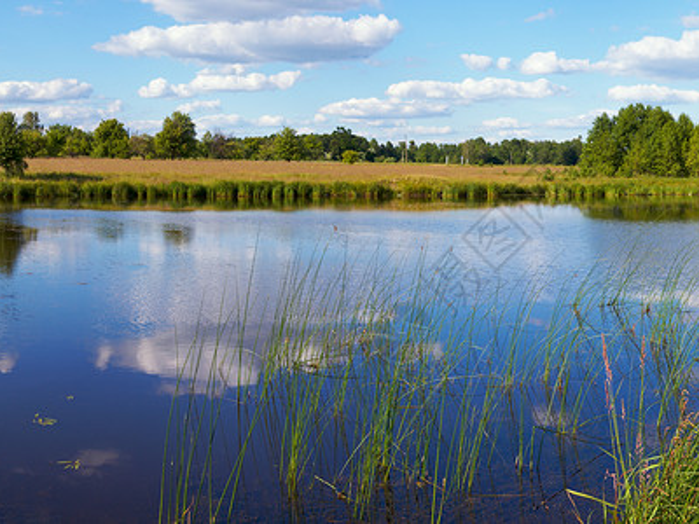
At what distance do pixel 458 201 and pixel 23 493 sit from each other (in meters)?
30.2

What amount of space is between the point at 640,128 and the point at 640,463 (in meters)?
59.9

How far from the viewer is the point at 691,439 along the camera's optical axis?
4.02 m

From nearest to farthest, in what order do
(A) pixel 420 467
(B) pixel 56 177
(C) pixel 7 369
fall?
1. (A) pixel 420 467
2. (C) pixel 7 369
3. (B) pixel 56 177

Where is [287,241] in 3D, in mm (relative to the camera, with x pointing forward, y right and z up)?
(17291, -862, 298)

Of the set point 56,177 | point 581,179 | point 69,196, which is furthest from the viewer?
point 581,179

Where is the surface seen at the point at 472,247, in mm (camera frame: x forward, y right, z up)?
(16122, 1770, 209)

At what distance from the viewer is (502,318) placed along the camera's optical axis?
860 cm

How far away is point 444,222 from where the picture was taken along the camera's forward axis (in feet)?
75.3

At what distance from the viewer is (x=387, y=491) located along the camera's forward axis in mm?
4611

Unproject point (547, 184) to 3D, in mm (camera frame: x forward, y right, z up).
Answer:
(40094, 7062, 2738)

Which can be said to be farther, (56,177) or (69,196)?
(56,177)

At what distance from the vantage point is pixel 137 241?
1729 cm

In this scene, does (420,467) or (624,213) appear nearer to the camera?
(420,467)

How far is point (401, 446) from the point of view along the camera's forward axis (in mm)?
5113

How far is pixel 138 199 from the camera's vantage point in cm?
3429

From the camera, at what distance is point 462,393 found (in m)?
6.09

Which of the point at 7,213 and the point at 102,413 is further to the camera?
the point at 7,213

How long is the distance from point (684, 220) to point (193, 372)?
1725 cm

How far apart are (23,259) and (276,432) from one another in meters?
9.70

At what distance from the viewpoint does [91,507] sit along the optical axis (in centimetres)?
468

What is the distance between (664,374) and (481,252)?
28.4 ft

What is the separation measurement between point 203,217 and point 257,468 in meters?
19.6
